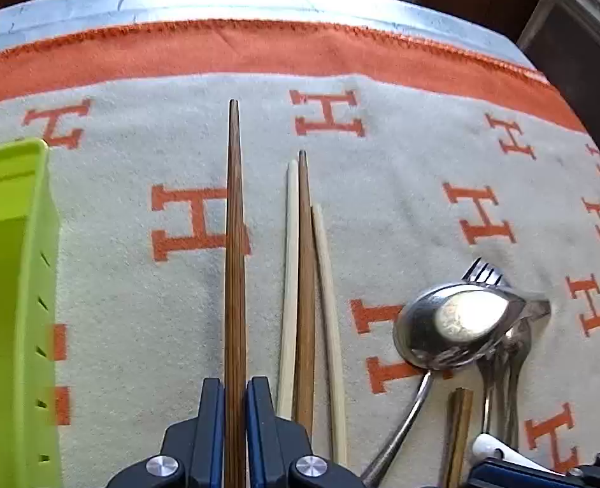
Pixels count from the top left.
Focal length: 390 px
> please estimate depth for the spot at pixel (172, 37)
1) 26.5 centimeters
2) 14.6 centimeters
1
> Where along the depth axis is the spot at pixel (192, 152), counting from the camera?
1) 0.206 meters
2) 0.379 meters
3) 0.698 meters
1
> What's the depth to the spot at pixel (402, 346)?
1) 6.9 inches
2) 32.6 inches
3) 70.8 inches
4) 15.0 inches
1
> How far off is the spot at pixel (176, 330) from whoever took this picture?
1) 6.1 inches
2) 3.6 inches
1
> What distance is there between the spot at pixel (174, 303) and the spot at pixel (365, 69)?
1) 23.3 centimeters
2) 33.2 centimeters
1
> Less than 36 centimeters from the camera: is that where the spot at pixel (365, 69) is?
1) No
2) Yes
2
